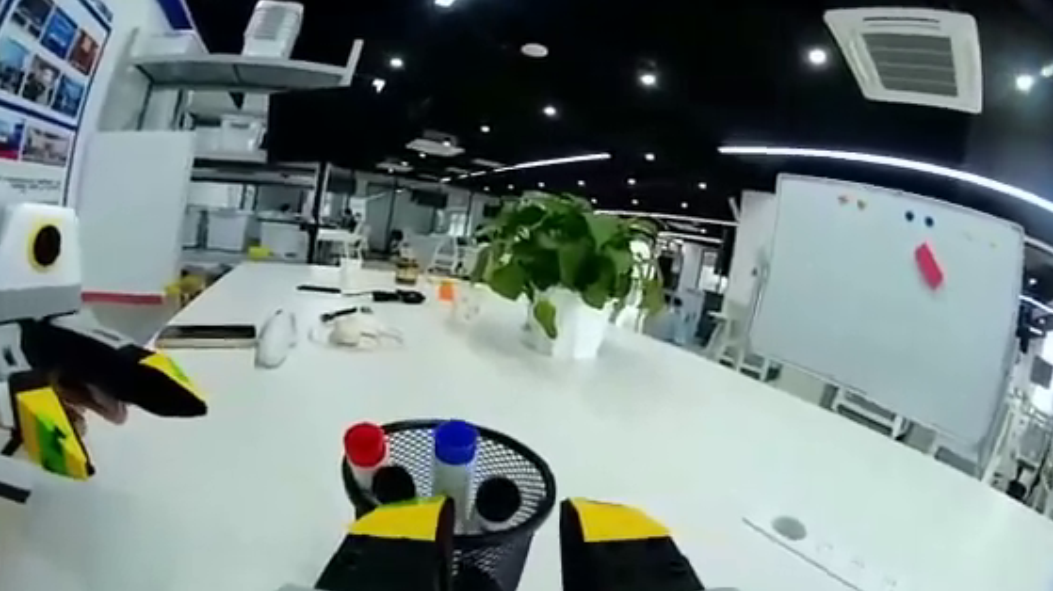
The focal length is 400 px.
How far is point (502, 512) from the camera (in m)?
0.12
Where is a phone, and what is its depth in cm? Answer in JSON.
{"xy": [174, 335], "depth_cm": 43.7}
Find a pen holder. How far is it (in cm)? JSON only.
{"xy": [488, 556], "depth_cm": 12.5}
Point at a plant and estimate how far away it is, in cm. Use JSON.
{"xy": [547, 241], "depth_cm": 65.3}
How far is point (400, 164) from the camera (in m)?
4.92
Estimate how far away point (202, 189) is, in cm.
333.7
